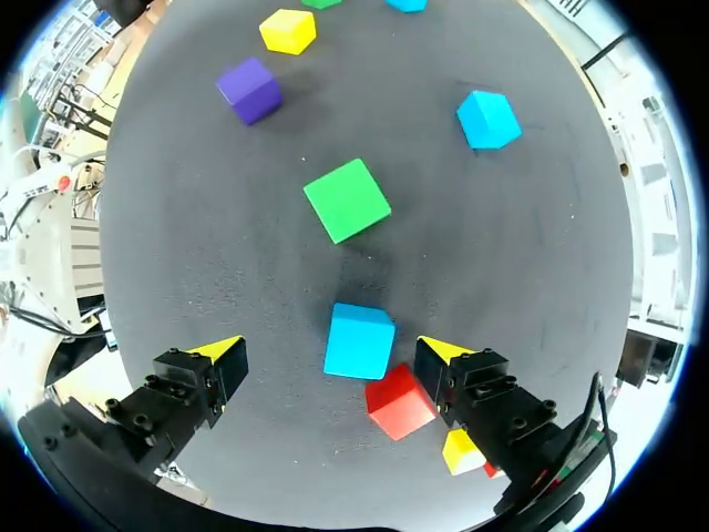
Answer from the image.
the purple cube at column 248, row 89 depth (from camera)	10.2 centimetres.
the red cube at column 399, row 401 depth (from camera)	10.0 centimetres.
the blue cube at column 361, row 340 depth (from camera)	9.9 centimetres.
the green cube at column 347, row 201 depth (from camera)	10.0 centimetres.
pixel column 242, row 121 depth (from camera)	13.0 centimetres.
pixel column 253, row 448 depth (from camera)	13.5 centimetres.
